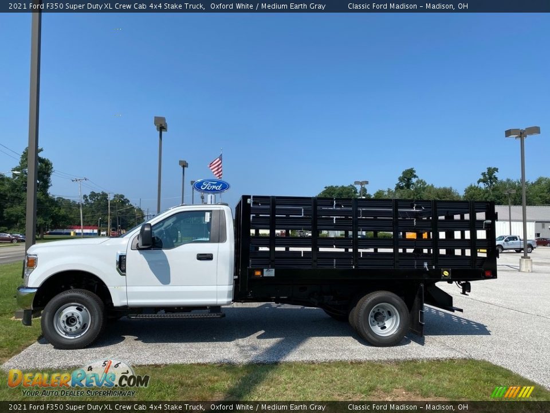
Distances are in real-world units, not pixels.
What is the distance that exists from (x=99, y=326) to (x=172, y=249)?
1488 mm

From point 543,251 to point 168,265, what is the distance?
43.1 metres

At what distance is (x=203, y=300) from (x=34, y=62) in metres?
6.12

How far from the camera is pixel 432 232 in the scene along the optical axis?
19.9ft

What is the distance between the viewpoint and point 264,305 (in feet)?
29.8

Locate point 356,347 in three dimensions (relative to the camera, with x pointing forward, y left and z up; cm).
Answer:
(590, -126, -219)

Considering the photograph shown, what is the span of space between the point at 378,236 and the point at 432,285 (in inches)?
52.7

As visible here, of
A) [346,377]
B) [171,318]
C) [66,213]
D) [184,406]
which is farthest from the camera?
[66,213]

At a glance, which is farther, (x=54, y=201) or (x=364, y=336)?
(x=54, y=201)

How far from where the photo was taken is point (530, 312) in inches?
339

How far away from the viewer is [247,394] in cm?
405

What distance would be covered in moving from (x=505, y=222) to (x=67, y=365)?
204ft

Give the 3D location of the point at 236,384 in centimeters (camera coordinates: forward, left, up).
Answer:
(432, 43, -202)

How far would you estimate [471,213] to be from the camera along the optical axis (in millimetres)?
6188

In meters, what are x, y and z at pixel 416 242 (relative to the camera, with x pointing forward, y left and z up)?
(6.04, -2.25, -0.58)

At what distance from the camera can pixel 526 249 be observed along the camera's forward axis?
18109 millimetres

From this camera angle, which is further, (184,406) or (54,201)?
(54,201)

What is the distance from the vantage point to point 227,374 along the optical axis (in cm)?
460

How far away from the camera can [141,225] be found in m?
5.69

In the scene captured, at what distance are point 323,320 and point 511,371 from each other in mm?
3409

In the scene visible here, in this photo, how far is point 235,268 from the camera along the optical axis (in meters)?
6.12

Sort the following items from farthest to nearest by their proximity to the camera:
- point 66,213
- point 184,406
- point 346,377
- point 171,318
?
point 66,213 > point 171,318 > point 346,377 > point 184,406

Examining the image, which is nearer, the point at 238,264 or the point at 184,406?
the point at 184,406
